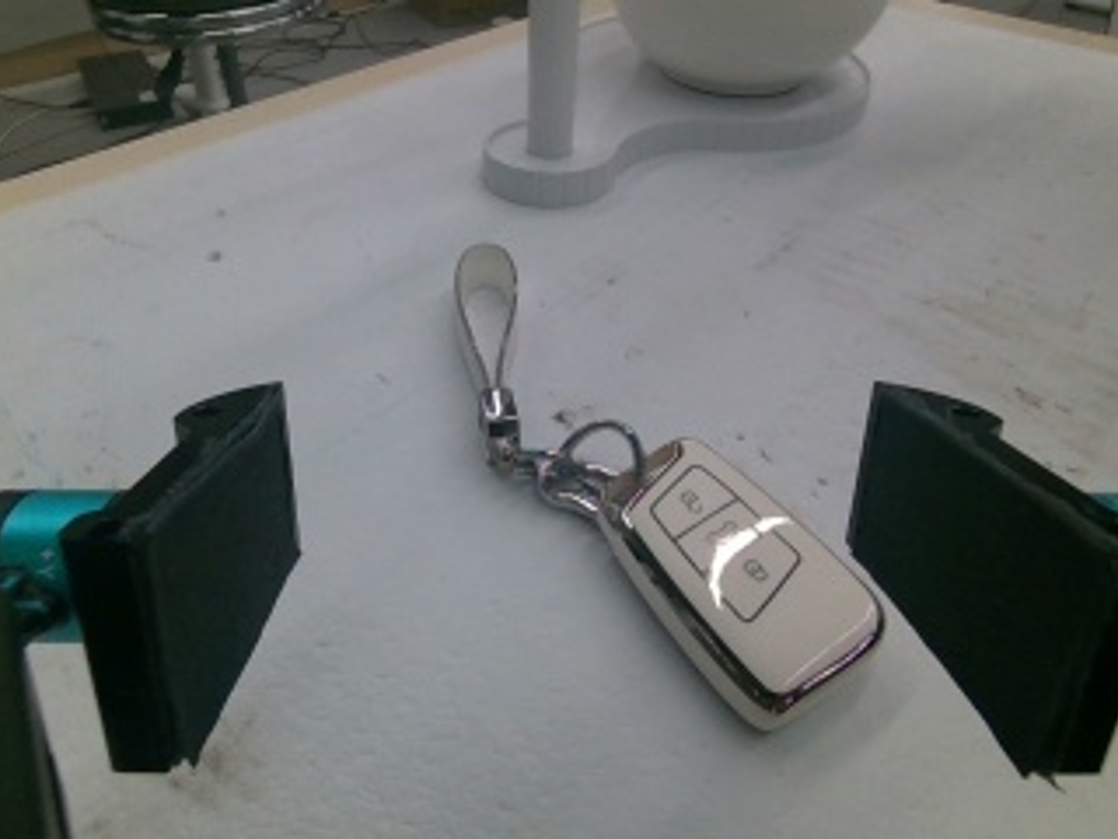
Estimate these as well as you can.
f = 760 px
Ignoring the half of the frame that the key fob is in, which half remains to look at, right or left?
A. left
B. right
A. left

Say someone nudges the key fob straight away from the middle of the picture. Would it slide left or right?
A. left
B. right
B. right

